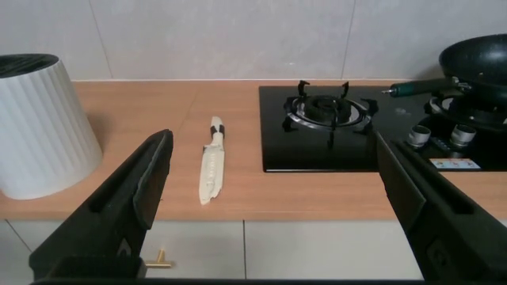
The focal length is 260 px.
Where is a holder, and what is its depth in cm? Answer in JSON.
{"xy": [40, 123], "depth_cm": 40.2}
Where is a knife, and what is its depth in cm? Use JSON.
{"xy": [211, 158], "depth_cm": 46.4}
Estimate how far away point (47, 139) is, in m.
0.416
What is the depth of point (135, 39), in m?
0.789
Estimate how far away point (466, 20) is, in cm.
77.4
